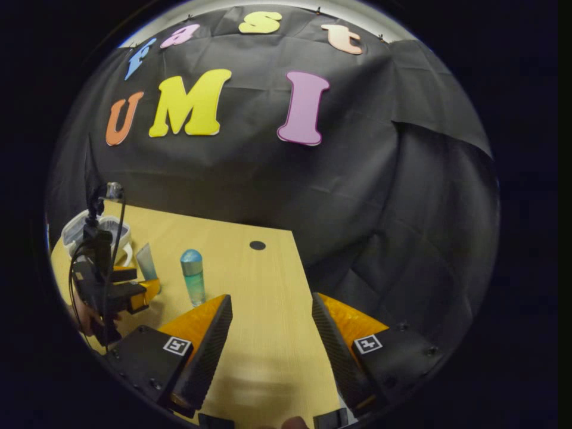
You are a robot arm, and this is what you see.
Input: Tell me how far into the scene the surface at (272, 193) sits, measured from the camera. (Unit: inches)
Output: 29.7
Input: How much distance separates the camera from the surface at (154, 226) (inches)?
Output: 24.6
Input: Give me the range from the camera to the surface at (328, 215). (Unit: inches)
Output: 32.2
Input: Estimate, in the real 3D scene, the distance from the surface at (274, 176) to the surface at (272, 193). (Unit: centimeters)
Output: 8.0
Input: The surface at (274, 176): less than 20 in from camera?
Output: No
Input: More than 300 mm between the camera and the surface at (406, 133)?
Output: Yes
